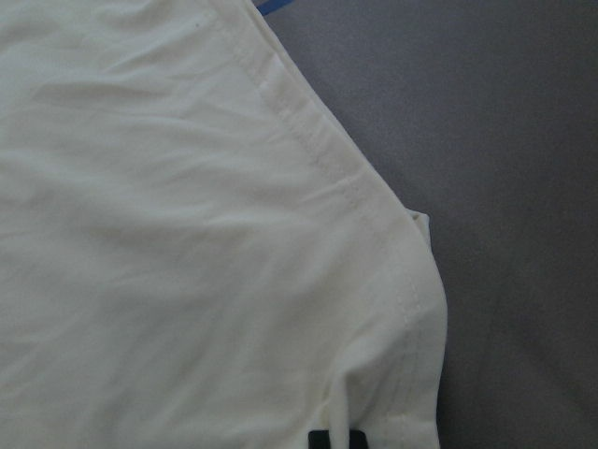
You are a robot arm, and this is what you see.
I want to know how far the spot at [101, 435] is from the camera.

0.186 m

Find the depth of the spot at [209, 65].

0.256 m

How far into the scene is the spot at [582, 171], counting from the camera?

0.192 m

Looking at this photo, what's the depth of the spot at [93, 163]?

0.238 m

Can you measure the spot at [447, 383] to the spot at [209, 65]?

0.210 m

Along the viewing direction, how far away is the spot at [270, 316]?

0.194 m

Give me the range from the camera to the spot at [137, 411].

0.188 m

